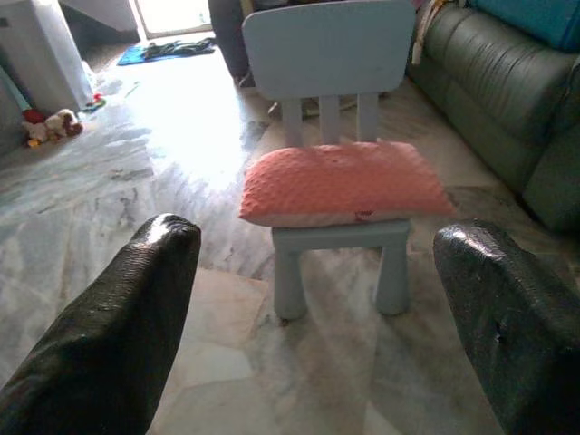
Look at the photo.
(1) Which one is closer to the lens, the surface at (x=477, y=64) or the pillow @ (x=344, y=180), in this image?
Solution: the pillow @ (x=344, y=180)
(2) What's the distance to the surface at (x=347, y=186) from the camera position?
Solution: ~756 mm
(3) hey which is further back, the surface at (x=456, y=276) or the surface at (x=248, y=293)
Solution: the surface at (x=248, y=293)
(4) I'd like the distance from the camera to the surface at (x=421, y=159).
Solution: ~824 mm
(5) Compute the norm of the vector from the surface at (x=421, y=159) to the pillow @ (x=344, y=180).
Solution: ~196 mm
